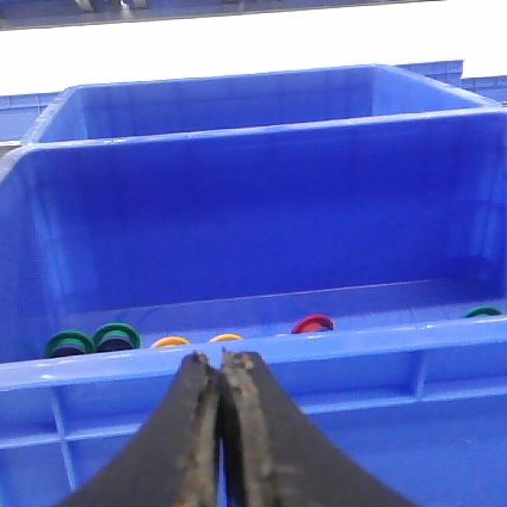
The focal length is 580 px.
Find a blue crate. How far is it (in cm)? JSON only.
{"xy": [143, 107], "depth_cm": 79.1}
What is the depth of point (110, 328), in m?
0.458
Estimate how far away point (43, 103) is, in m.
1.479
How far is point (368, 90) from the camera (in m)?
0.805
